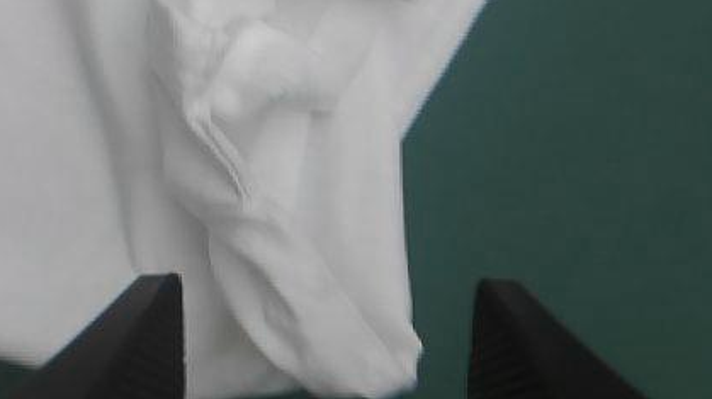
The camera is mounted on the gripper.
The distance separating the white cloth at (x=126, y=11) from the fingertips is 8.3in.
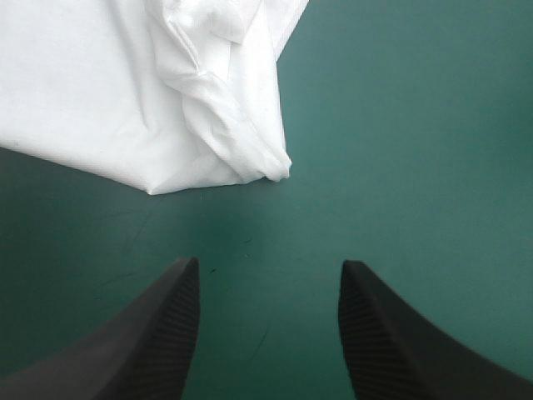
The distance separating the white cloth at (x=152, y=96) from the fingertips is 8.4in.
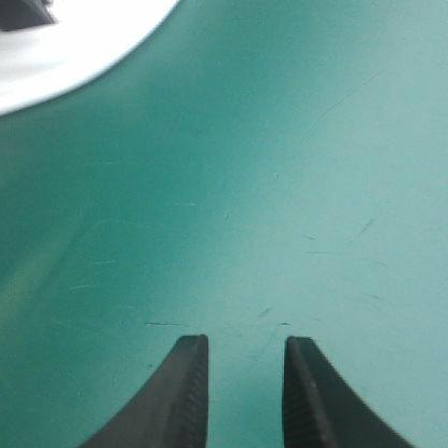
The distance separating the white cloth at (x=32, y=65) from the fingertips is 12.8in.
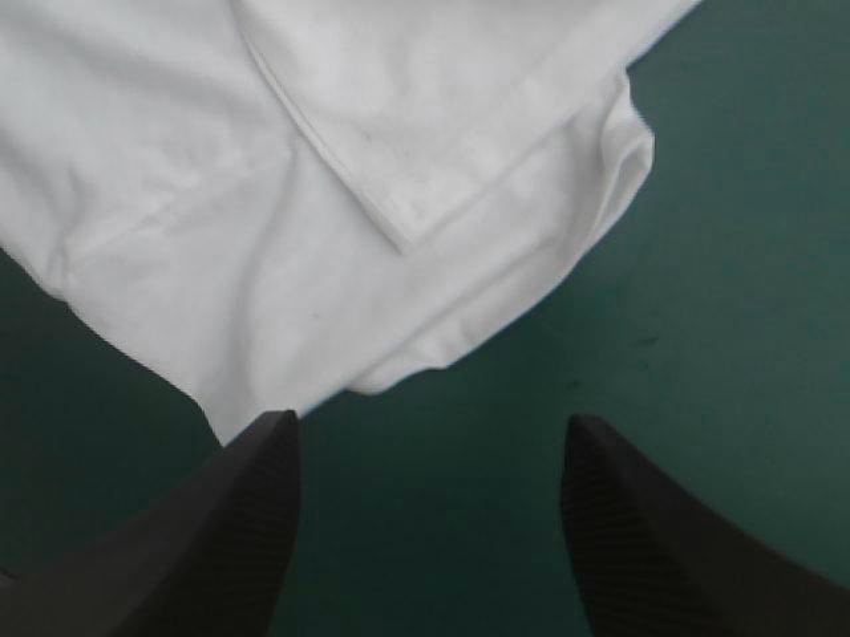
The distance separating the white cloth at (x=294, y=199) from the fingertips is 6.5in.
